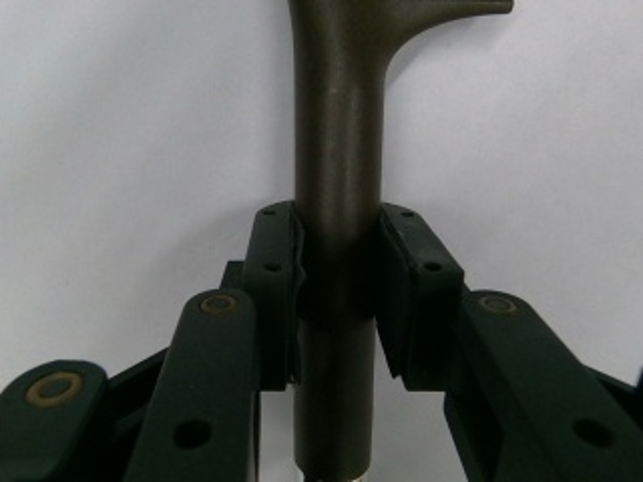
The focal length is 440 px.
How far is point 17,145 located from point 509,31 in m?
0.119

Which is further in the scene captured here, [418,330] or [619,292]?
[619,292]

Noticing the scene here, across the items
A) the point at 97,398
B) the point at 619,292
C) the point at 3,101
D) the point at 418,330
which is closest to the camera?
the point at 97,398

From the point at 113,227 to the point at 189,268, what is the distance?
0.021 metres

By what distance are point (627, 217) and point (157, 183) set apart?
0.120 meters

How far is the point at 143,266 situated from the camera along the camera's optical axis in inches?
4.35

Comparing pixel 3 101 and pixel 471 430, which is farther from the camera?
pixel 3 101

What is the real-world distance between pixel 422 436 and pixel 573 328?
2.05 inches

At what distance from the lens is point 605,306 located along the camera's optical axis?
121 mm

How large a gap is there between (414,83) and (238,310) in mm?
69

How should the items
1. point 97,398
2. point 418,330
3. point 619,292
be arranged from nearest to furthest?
point 97,398 < point 418,330 < point 619,292

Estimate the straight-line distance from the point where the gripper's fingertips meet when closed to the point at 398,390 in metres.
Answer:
0.045

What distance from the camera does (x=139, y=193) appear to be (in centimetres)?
10.6

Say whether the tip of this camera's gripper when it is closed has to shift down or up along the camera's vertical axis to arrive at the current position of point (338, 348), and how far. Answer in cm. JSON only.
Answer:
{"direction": "down", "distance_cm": 2.0}

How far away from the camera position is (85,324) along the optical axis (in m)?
0.113

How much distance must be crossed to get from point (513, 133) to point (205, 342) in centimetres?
8.8

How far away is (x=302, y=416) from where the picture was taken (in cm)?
9.9

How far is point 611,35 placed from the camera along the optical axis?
0.340 ft

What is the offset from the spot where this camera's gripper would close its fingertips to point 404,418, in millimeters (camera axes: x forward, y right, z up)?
(14, 18, -49)

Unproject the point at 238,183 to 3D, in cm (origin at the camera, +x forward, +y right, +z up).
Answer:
(10.7, -2.1, 1.4)

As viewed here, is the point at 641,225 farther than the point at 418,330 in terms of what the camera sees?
Yes

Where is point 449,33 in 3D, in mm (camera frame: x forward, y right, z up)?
(101, 29, 48)

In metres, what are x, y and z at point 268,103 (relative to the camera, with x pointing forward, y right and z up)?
(0.103, -0.013, 0.033)

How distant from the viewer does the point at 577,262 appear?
0.385ft

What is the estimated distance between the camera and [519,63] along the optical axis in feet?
0.341

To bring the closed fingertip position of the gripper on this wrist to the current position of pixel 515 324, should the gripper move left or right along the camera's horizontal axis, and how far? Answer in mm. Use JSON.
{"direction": "right", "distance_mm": 24}

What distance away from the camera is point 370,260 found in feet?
0.291
